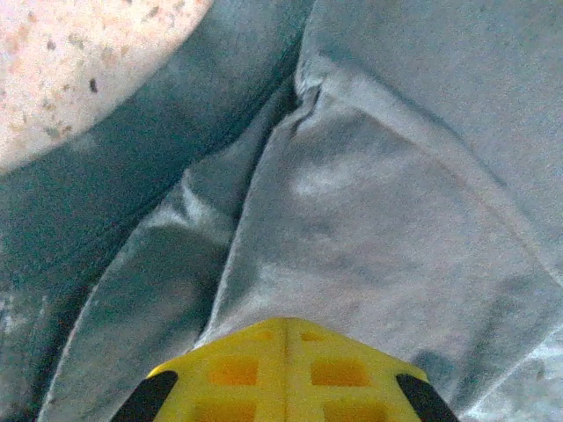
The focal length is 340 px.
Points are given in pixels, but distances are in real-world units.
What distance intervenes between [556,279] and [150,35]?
222 millimetres

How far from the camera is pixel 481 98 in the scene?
0.428ft

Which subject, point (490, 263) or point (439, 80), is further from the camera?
point (490, 263)

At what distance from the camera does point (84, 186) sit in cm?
9.3

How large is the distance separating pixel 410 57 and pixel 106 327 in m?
0.132

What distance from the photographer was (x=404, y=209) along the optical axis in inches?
5.29

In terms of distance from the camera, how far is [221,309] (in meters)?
0.115

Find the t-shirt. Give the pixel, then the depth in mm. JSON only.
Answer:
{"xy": [396, 221], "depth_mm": 135}

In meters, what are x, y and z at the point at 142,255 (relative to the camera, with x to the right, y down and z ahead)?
(-0.042, 0.014, 0.104)

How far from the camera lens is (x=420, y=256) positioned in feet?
0.475

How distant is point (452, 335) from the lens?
16.8cm

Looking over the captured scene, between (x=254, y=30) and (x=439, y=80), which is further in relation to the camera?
(x=439, y=80)

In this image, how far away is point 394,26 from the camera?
0.110 metres

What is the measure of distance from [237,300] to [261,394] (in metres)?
0.062

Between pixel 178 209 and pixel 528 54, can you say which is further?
pixel 528 54

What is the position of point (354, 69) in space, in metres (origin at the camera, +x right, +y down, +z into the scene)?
(0.023, -0.045, 0.109)

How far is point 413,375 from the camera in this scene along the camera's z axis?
62mm

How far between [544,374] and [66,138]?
0.278m
